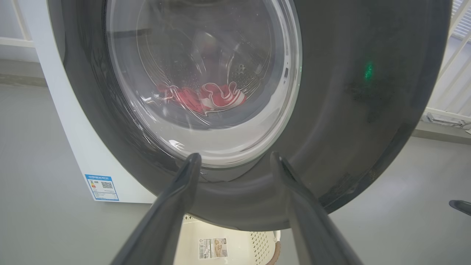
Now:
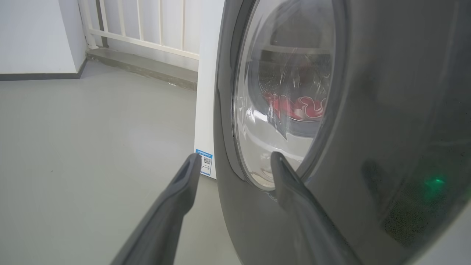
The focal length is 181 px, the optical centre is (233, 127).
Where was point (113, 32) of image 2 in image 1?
out of view
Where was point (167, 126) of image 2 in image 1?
[53, 147]
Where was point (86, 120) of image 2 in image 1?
out of view
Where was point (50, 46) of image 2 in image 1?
out of view
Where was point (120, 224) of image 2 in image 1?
out of view
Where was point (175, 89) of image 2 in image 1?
hidden
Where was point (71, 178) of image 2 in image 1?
out of view
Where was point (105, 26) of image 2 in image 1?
out of view
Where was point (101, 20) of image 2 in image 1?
out of view
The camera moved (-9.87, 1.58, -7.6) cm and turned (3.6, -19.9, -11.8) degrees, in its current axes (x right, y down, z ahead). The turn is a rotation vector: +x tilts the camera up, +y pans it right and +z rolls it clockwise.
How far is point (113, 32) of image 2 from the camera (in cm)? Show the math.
Same point in image 1: out of view, so can't triangulate
Depth by eye ≈ 148.4 cm
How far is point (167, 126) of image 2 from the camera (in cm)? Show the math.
Same point in image 1: (53, 147)
Lens distortion: too large to triangulate
Depth by eye ≈ 99.0 cm
